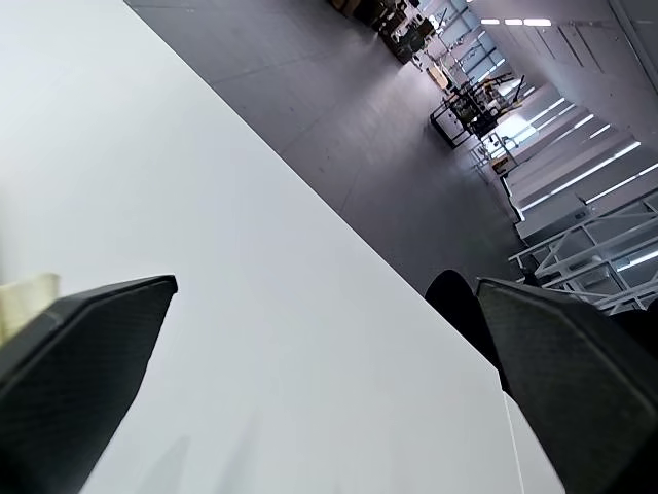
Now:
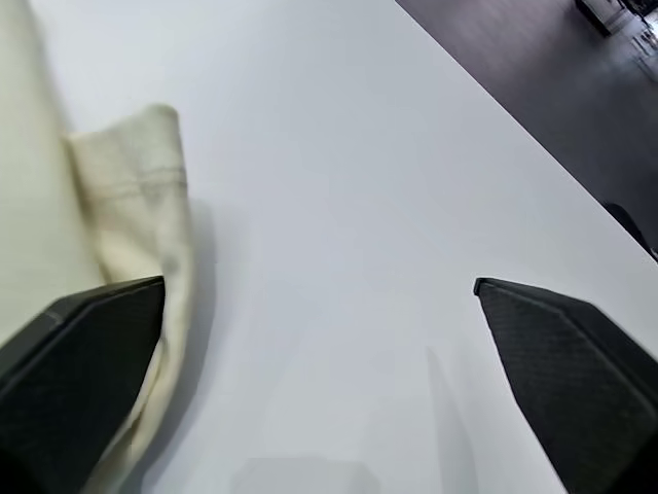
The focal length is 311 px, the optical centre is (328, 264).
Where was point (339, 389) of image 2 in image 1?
hidden
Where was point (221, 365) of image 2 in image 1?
hidden
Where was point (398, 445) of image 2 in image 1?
[180, 403]
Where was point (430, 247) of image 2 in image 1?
[237, 279]
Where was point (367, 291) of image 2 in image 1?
[176, 303]
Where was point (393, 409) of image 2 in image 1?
[181, 380]
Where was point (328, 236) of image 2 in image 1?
[150, 265]
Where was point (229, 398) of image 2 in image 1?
hidden
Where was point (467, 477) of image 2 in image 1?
[234, 428]
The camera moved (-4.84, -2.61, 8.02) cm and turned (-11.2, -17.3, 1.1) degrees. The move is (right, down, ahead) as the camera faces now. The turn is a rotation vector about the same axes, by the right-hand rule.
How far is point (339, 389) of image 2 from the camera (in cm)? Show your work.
Same point in image 1: hidden, so can't triangulate
Depth: about 11.1 cm
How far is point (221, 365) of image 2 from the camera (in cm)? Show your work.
Same point in image 1: hidden, so can't triangulate
Depth: about 9.6 cm
